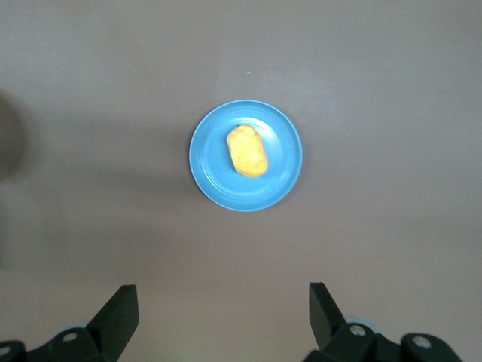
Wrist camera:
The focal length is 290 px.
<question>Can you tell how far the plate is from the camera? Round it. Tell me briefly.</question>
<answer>Estimated at 53 centimetres.</answer>
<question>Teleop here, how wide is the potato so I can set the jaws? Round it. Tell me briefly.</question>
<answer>Around 6 centimetres, I'd say.</answer>
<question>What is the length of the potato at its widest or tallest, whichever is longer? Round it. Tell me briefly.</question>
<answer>Looks like 9 centimetres.</answer>
